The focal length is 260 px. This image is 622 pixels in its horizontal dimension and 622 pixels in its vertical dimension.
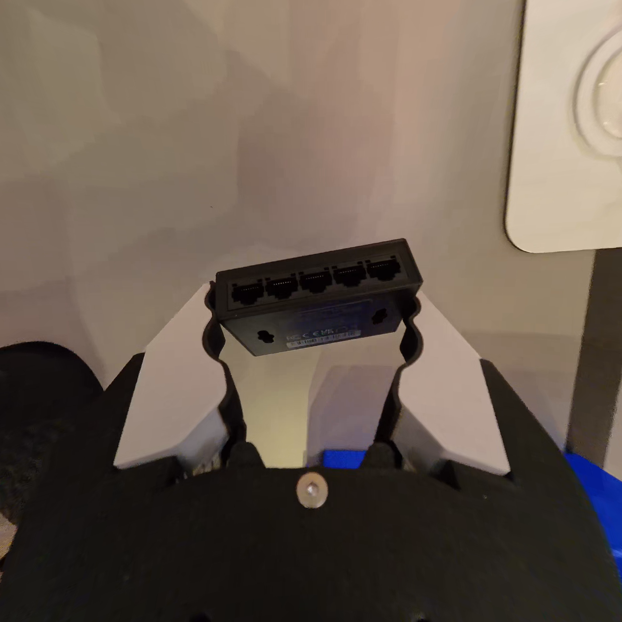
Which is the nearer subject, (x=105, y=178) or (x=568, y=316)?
(x=105, y=178)

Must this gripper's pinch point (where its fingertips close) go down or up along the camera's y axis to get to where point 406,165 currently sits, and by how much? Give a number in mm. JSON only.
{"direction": "up", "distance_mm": 102}

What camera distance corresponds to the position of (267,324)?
0.11 metres

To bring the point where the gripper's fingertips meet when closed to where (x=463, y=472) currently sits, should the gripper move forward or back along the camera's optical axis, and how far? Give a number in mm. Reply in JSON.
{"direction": "back", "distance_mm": 96}

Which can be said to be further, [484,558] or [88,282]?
[88,282]

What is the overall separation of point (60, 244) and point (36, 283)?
41 millimetres

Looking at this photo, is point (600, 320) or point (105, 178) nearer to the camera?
point (105, 178)

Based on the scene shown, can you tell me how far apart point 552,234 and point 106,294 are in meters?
0.38

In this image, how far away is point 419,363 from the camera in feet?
0.28

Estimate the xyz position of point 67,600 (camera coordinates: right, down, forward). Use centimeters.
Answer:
(-3.5, 4.2, 3.8)

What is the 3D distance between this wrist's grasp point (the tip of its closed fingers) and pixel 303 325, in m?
0.04

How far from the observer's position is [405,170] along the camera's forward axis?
20.9 centimetres

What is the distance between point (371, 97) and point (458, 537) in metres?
0.25

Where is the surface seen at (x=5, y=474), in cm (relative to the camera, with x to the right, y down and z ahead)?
(-27.2, 14.5, 23.2)

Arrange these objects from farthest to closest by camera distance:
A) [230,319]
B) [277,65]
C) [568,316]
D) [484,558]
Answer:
[568,316], [277,65], [230,319], [484,558]

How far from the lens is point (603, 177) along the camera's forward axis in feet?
0.69

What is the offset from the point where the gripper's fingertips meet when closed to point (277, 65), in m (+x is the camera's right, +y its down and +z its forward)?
(-0.025, -0.164, 0.038)

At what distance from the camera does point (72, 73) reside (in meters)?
0.19

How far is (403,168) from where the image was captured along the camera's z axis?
0.21m

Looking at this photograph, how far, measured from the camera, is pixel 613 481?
23.1cm

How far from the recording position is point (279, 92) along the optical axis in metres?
0.19

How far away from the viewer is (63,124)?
19.3cm

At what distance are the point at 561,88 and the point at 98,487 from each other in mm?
340

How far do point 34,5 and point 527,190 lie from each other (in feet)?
1.25

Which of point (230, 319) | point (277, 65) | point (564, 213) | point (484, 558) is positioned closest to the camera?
point (484, 558)

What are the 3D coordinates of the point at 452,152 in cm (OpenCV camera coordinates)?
(11.2, -12.6, 20.7)
